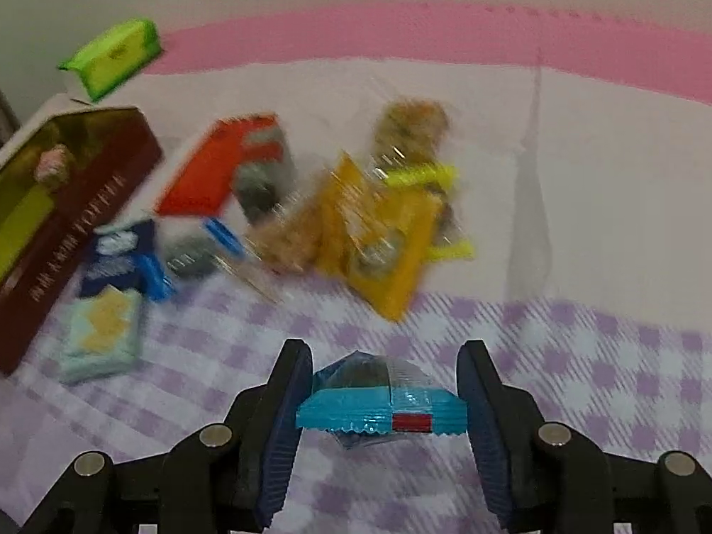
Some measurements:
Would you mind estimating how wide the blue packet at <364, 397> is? About 0.033 m across.
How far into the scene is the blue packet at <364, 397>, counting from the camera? Somewhere near 0.090 m.
